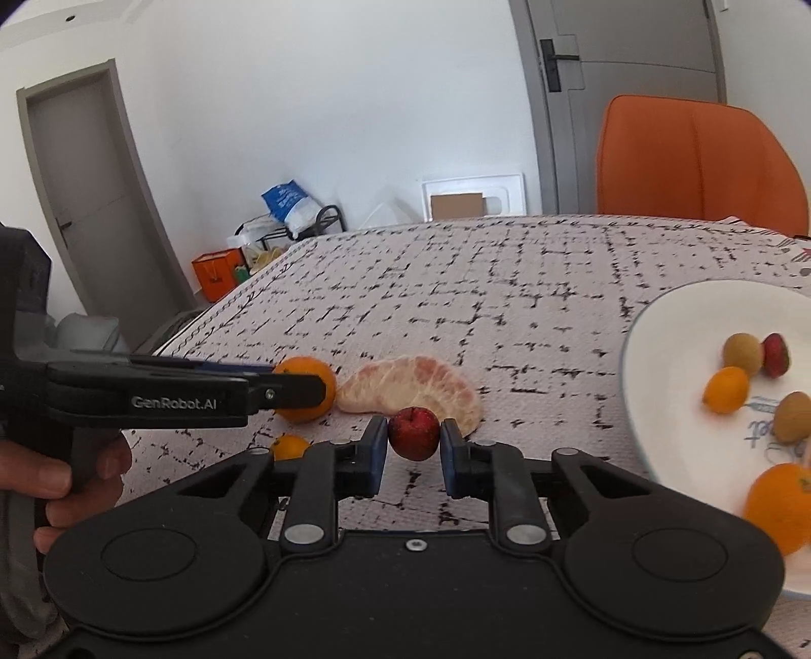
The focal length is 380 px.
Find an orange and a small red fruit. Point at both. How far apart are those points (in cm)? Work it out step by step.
Orange: at (294, 362), depth ≈ 21.3 cm
Small red fruit: at (415, 426), depth ≈ 12.6 cm
Offset across the image ≈ 7.2 cm
Depth offset = 21.3 - 12.6 = 8.7 cm
Distance = √(offset across the image² + depth offset²) = √(7.2² + 8.7²) = 11.3 cm
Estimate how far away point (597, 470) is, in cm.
7.7
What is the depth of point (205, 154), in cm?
188.0
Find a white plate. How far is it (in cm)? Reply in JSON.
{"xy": [708, 456], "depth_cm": 13.2}
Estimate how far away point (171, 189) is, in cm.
207.4
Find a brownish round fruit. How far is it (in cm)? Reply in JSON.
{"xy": [741, 351], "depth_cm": 15.0}
